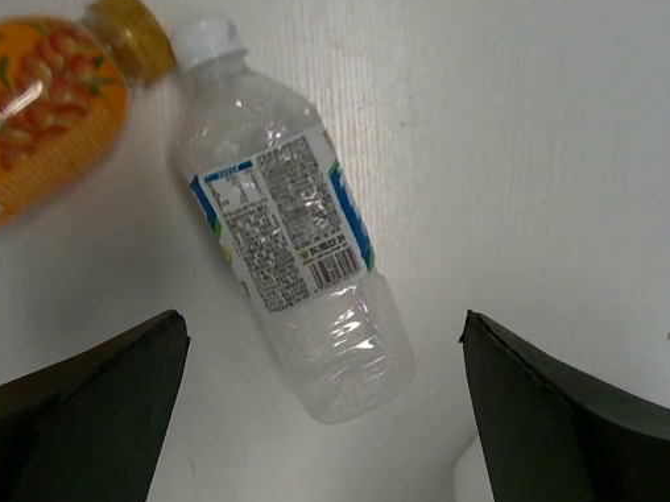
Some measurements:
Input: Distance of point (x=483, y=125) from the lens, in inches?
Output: Around 11.6 in.
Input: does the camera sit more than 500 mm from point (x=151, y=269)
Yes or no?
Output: no
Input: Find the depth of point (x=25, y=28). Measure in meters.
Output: That's 0.203 m.
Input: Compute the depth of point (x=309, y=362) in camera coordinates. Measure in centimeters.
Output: About 24.7 cm from the camera.
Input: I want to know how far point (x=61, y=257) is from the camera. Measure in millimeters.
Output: Depth: 270 mm.
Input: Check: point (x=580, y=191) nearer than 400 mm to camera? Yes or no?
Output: yes
